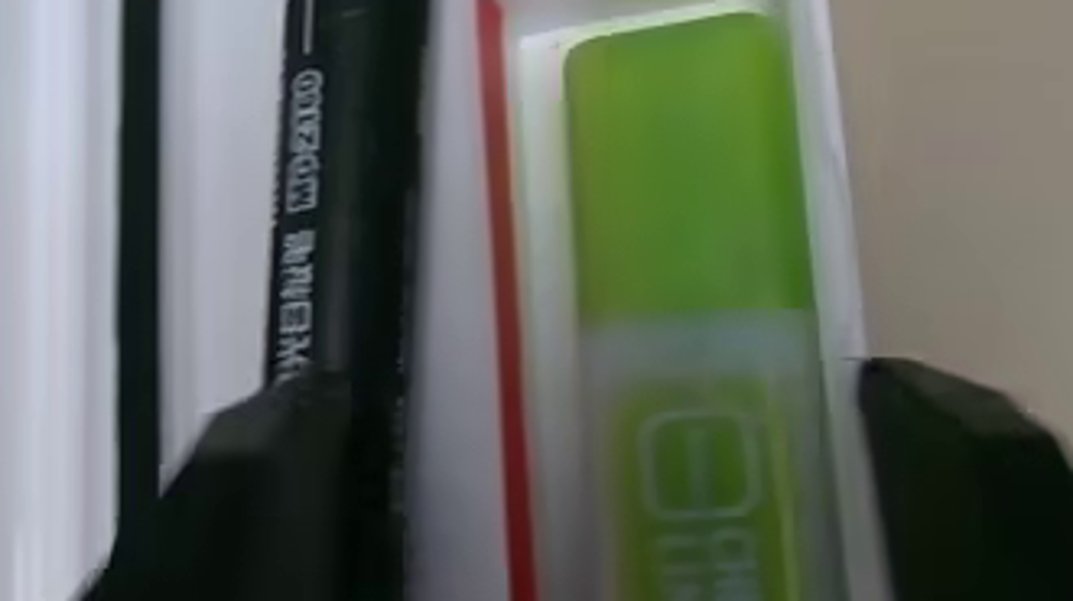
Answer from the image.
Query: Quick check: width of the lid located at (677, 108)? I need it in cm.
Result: 2.5 cm.
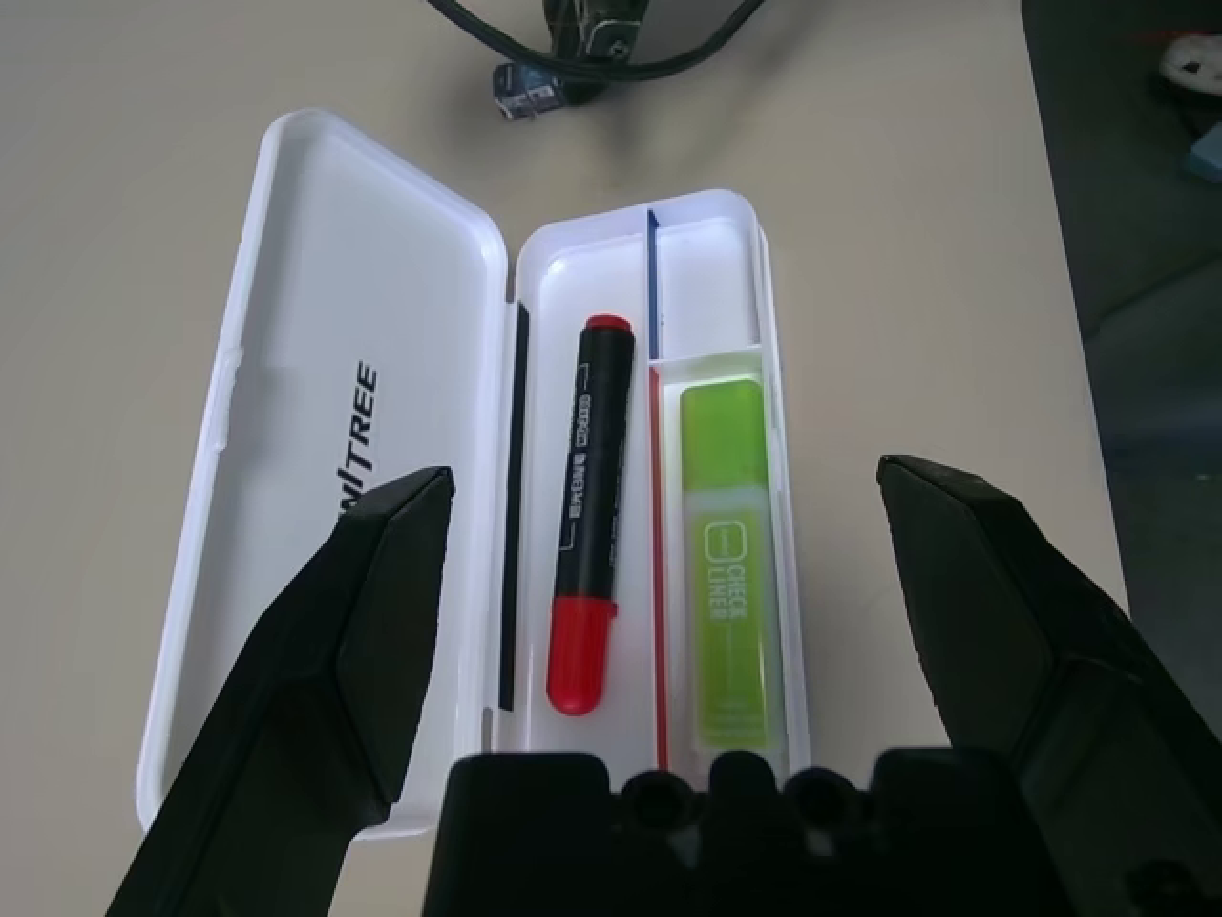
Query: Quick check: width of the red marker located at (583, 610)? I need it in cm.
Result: 1.7 cm.
